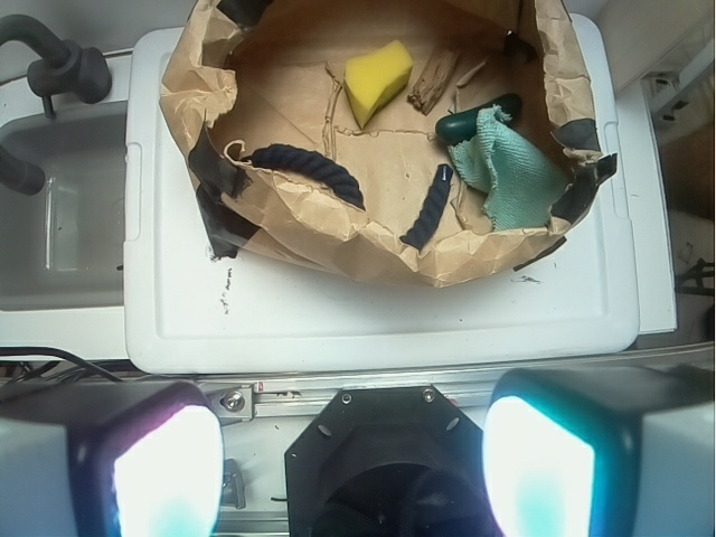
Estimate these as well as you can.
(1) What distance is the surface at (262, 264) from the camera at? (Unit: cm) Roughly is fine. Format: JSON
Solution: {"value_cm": 28}
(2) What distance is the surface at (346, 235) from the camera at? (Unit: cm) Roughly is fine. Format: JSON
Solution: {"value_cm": 17}
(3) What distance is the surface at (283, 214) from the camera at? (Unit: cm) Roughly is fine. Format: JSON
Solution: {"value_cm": 18}
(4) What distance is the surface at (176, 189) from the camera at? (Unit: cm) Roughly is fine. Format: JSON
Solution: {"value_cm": 29}
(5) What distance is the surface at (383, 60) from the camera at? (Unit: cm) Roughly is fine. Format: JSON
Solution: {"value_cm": 27}
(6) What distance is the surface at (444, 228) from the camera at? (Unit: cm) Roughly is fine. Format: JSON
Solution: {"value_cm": 29}
